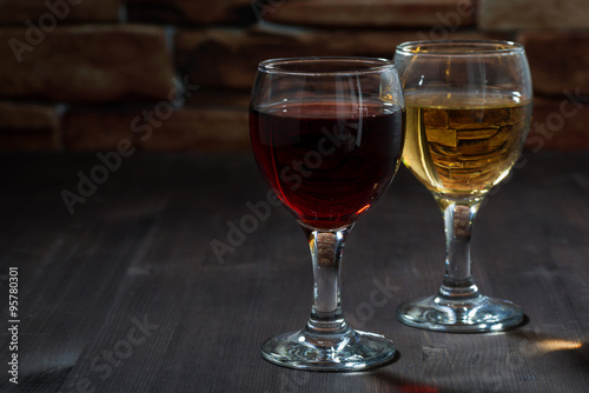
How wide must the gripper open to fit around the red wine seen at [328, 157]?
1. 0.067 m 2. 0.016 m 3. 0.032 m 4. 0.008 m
1.
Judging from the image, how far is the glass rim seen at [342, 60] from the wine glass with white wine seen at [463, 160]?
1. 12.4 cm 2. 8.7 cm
2.
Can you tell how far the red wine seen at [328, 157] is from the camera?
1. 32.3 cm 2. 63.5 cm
2.
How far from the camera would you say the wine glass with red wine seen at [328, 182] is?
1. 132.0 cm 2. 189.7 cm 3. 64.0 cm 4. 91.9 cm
3.
